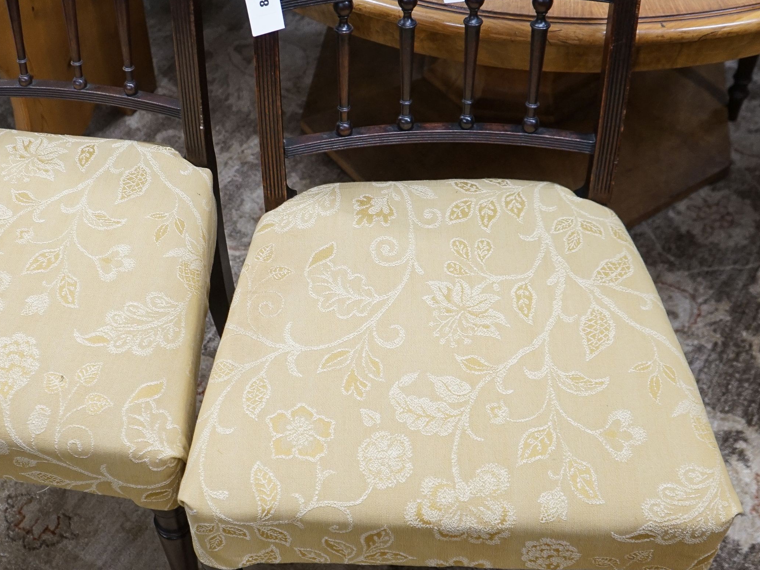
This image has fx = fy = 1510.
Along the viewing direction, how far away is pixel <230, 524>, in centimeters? 131.8 cm.
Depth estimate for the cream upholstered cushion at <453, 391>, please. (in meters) 1.351 m.
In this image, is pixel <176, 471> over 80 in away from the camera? No.
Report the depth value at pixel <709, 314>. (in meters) 1.919 m.
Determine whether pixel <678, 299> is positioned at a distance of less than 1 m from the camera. No.
